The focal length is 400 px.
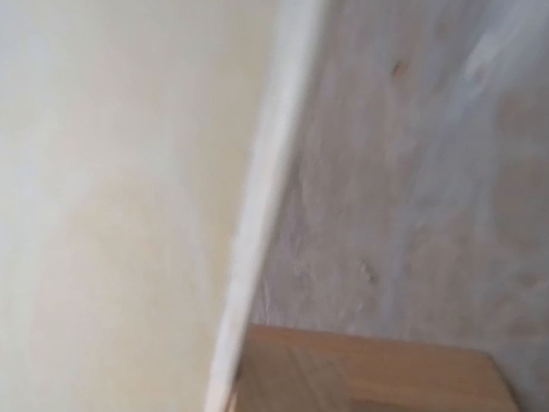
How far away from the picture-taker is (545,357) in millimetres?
66

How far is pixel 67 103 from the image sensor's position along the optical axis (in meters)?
0.039

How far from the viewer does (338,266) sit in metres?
0.122

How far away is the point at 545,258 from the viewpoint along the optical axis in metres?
0.067

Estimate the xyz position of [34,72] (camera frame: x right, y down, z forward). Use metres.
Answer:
(-0.024, -0.012, 0.039)

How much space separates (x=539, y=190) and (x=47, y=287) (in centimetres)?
7.2

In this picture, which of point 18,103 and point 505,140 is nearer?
point 18,103

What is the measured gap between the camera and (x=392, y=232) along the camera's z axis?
0.327 feet

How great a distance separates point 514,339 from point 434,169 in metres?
0.033

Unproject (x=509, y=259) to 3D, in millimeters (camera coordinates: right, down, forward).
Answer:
(38, 9, 72)

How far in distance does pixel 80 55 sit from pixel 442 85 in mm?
68

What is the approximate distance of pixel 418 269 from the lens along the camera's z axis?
0.092 meters

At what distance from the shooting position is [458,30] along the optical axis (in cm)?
8.2

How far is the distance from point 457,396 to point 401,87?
60 millimetres

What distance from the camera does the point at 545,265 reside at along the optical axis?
0.067 m

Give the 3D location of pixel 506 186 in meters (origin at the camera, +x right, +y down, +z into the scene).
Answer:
(0.037, -0.002, 0.073)

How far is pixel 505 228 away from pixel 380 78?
0.045 m

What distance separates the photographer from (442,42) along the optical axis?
3.36 inches

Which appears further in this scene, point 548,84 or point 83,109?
point 548,84

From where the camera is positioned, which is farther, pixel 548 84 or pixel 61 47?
pixel 548 84

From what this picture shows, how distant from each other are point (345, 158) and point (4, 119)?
0.295ft
